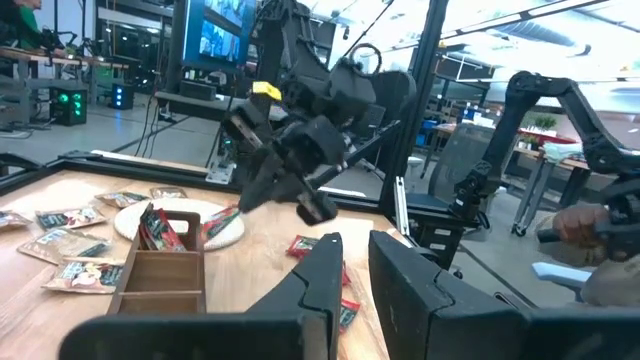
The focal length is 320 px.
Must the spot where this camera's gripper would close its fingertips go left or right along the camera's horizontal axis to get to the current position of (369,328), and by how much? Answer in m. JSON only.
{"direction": "right", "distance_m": 0.046}

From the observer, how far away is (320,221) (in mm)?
425

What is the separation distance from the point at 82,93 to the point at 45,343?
15.657 feet

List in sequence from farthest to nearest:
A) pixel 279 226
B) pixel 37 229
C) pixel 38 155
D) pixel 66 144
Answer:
pixel 66 144
pixel 38 155
pixel 279 226
pixel 37 229

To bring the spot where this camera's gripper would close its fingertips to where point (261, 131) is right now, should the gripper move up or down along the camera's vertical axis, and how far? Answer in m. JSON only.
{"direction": "up", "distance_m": 0.082}

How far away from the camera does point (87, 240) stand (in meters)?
0.43

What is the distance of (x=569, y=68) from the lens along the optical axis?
454.6cm

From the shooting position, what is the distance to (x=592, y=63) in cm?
445.3

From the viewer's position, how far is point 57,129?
3.63m

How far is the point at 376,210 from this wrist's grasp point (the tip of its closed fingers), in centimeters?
72.2

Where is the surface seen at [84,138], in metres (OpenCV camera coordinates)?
(-2.599, -0.492, 3.497)

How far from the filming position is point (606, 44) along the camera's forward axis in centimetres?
433.6

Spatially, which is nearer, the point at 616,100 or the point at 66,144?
the point at 66,144

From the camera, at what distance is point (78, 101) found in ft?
12.94

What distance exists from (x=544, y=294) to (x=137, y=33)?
17.774 feet

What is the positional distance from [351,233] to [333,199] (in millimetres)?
162

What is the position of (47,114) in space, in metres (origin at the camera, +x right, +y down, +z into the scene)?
(-3.287, -0.826, 3.825)

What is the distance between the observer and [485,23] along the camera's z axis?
4398 mm

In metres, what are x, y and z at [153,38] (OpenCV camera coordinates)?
(-2.340, -2.007, 4.438)

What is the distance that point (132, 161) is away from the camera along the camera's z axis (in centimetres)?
75.4

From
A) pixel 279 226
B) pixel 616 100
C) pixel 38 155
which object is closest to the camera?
pixel 279 226

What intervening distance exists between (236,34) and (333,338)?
159.3cm

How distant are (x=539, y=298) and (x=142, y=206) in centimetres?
259.3

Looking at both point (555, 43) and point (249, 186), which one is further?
point (555, 43)

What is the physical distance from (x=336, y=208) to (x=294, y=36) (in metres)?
0.30

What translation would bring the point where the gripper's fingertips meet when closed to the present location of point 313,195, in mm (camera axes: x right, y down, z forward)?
(-22, -4, 298)
